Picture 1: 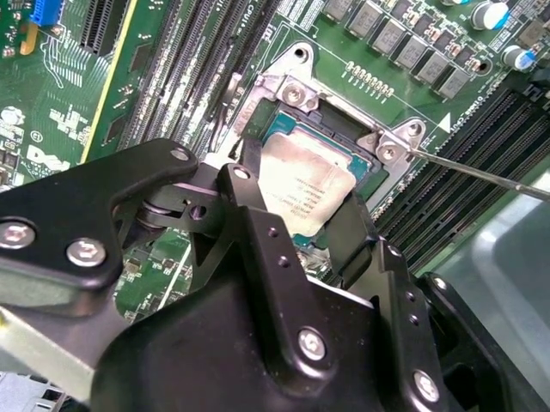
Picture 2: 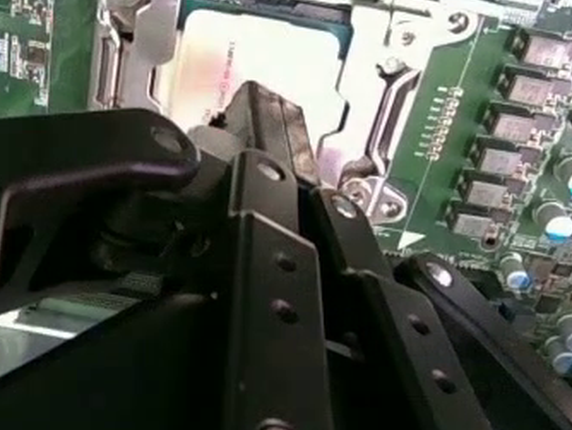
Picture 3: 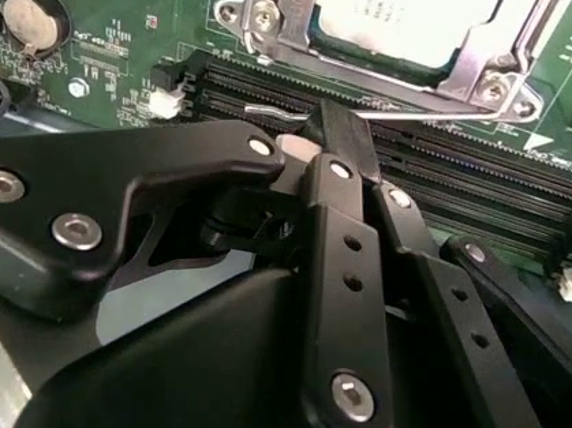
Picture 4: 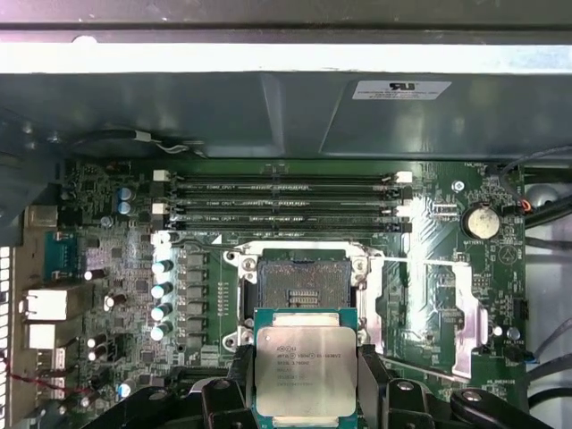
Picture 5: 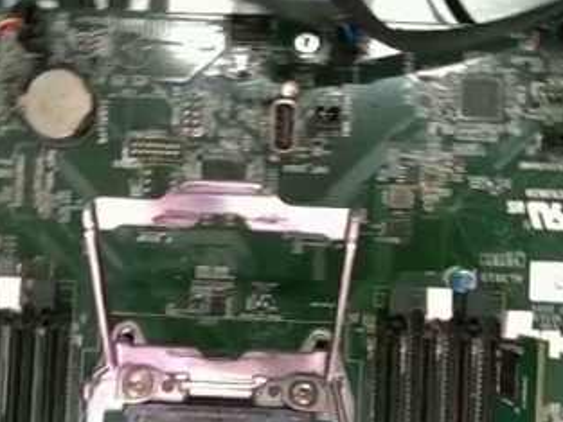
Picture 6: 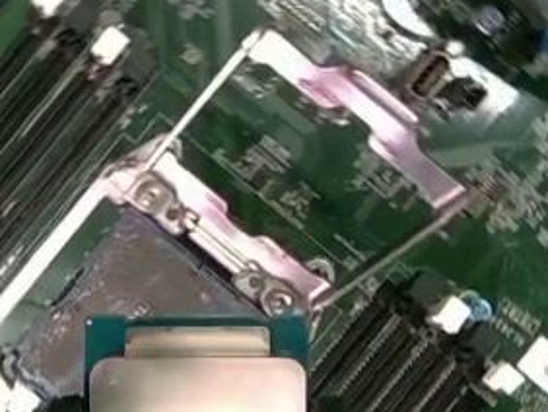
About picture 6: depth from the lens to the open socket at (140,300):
9 in
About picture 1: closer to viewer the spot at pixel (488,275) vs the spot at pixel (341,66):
The spot at pixel (341,66)
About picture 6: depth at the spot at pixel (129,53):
8 in
